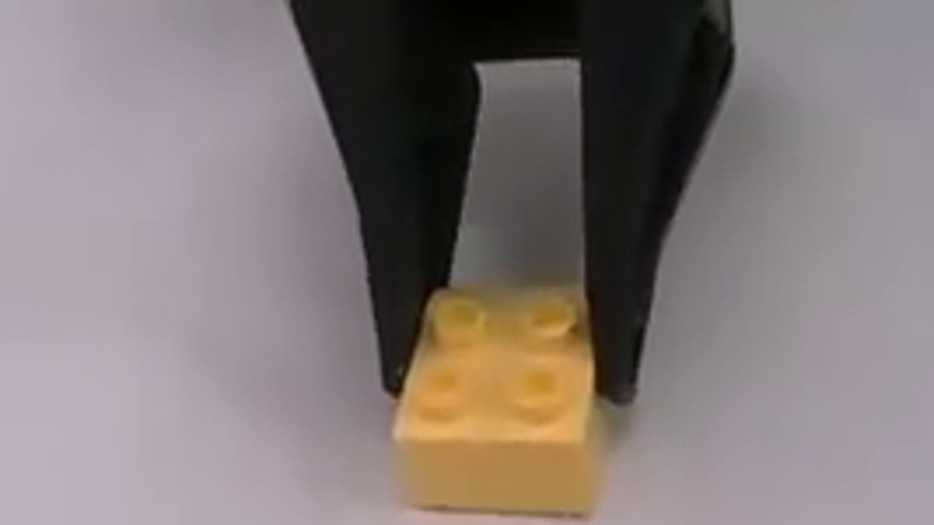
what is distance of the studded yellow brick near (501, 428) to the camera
Depth: 0.225m.
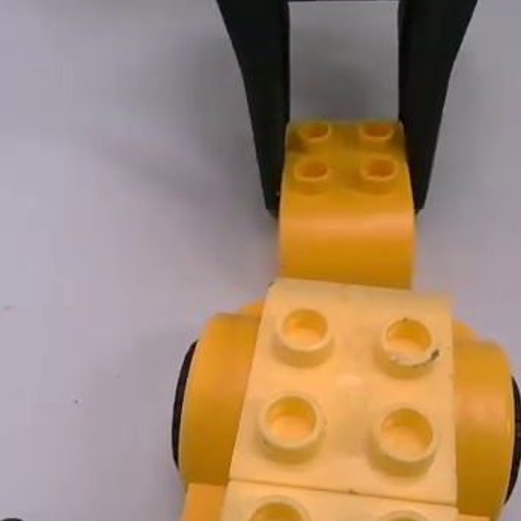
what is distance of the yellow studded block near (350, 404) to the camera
Depth: 0.087m.
